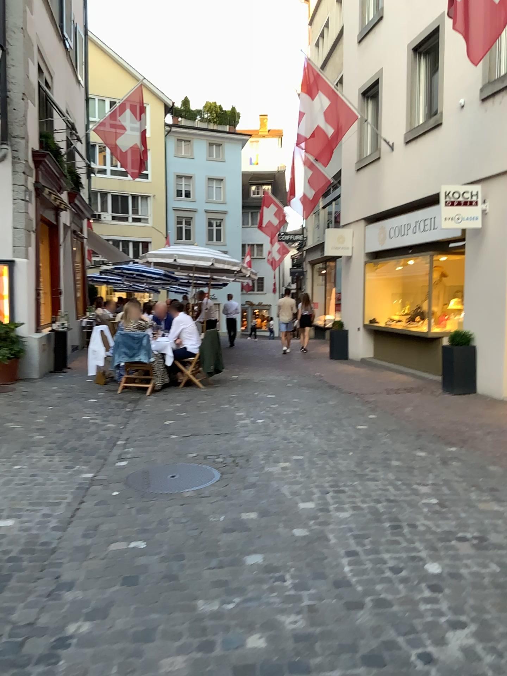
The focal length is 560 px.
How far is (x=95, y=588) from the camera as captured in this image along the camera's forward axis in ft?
8.69

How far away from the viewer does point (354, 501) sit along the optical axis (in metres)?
3.76

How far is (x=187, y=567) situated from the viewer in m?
2.84

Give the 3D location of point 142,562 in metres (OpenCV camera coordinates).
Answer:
(-0.57, 1.20, 2.90)

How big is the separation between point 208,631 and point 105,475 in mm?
2155

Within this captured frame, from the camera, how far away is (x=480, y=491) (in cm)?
405

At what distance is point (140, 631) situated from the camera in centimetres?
231

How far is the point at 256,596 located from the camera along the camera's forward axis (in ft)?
8.41

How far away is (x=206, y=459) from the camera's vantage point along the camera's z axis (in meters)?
4.66

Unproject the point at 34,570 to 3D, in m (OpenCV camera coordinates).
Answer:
(-1.10, 1.21, 2.82)

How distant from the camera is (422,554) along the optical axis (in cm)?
300

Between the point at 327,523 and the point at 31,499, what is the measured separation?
1.97 meters

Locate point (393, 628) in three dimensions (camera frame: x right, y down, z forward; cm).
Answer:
(58, 124, 232)

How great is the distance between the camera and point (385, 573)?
2787 millimetres

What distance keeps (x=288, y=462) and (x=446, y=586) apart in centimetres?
204
